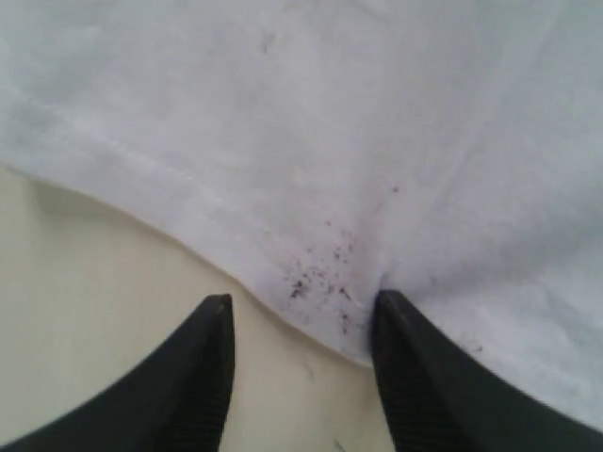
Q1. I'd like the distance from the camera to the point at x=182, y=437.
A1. ~7.7 centimeters.

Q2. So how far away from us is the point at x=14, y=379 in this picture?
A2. ~18.2 centimeters.

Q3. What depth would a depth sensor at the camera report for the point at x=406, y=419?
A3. ~9.6 centimeters.

